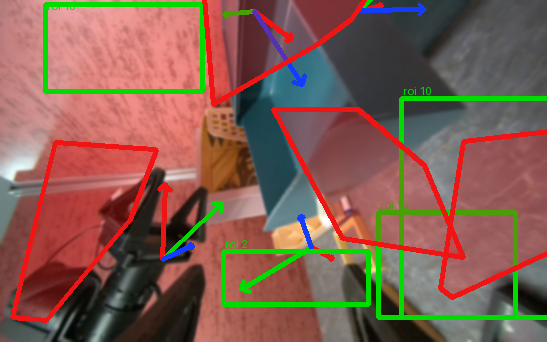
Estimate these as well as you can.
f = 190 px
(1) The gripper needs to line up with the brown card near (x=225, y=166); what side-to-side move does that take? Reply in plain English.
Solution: For the brown card near (x=225, y=166): 10.9 cm left.
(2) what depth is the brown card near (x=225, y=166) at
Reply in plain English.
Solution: It's 45.7 cm away.
